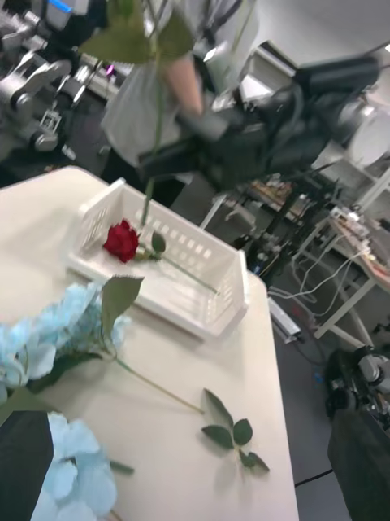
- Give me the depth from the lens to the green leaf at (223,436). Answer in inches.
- About 18.9 inches.
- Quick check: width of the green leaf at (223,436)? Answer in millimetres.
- About 24 millimetres.
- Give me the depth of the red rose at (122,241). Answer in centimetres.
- About 67.3 centimetres.
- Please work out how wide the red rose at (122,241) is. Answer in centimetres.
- About 7.2 centimetres.
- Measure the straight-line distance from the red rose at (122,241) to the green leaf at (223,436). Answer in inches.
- About 16.2 inches.
